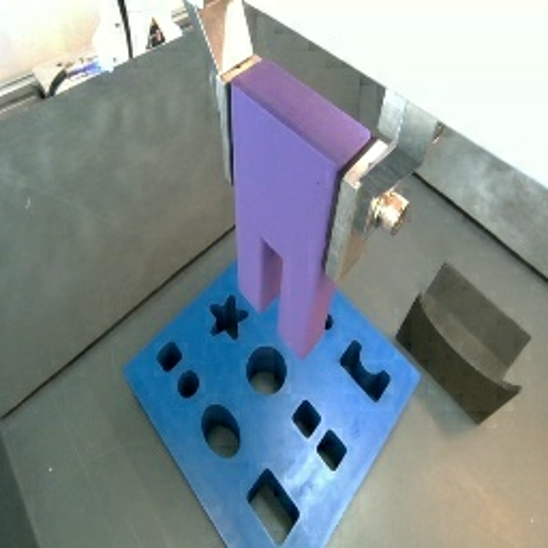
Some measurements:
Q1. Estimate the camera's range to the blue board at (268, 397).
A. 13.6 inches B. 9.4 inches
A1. A.

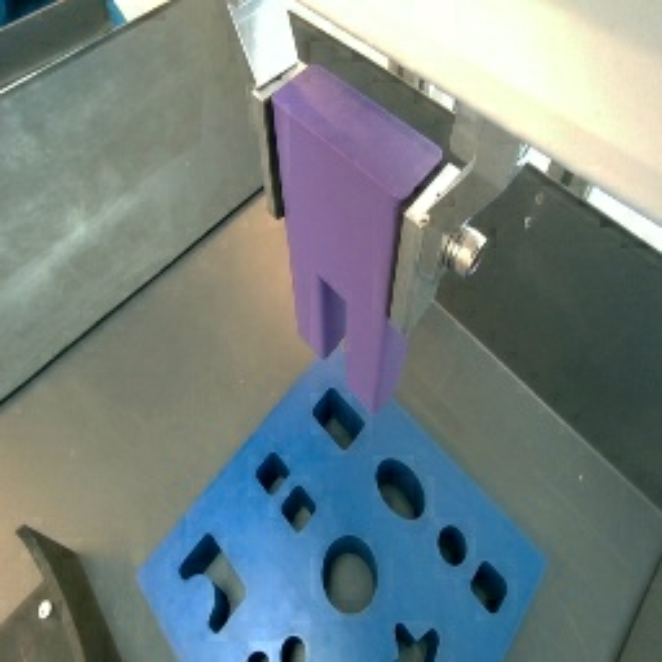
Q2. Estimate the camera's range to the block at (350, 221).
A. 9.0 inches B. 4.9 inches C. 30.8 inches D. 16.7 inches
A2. B.

